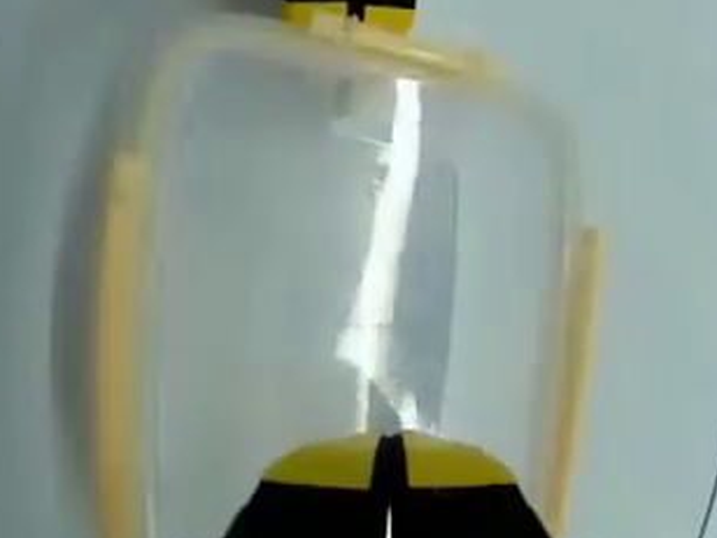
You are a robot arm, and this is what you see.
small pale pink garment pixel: Not in view
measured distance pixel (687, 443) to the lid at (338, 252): 11.9 inches
